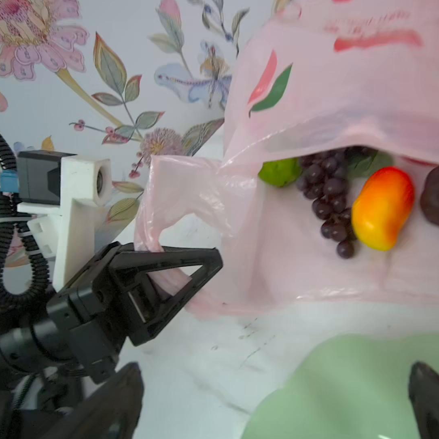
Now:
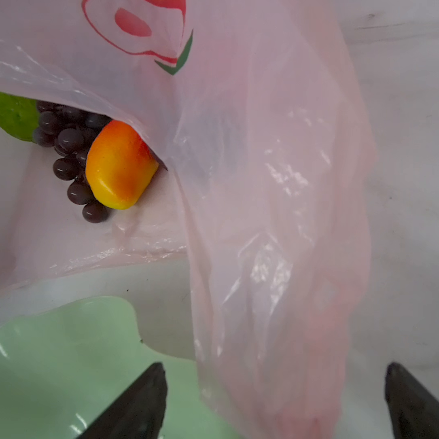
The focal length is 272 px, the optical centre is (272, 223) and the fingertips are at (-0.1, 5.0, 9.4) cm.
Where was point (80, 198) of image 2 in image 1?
[340, 236]
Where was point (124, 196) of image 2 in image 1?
[389, 239]
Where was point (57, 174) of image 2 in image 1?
[317, 214]
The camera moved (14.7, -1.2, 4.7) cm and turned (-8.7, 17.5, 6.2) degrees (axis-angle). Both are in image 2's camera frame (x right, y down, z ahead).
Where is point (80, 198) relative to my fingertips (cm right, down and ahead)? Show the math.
In image 1: (340, 236)
Lens distortion: small
Without the rotation = (340, 236) rotated by (8.7, -17.5, -6.2) degrees = (254, 192)
Shift in x = 254 - 80 = 174 px
Pixels from centre = 254 - 272 = -18 px
Depth = (focal length × move right - pixels from centre × move ahead) / shift = (272 × 14.7 - (-18) × 4.7) / 174 = (3998.4 - (-84.6)) / 174 = 4083 / 174 = 23.5 cm
Right of the camera ≈ -16.6 cm
Down from the camera ≈ -2.0 cm
Offset = (right, down, depth) - fingertips = (-16.6, -2.0, 23.5) - (-0.1, 5.0, 9.4) = (-16.5, -7.0, 14.1) cm
Would closing now pinch that exact spot? no
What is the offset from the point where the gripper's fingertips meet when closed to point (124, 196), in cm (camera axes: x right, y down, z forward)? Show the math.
In image 1: (389, 239)
Lens distortion: small
Without the rotation = (389, 239) rotated by (8.7, -17.5, -6.2) degrees = (299, 190)
Shift in x = 299 - 124 = 175 px
Pixels from centre = 299 - 272 = 27 px
Depth = (focal length × move right - pixels from centre × move ahead) / shift = (272 × 14.7 - 27 × 4.7) / 175 = (3998.4 - 126.9) / 175 = 3871.5 / 175 = 22.1 cm
Right of the camera ≈ -12.0 cm
Down from the camera ≈ -2.0 cm
Offset = (right, down, depth) - fingertips = (-12.0, -2.0, 22.1) - (-0.1, 5.0, 9.4) = (-11.9, -7.0, 12.7) cm
Would closing now pinch that exact spot? no
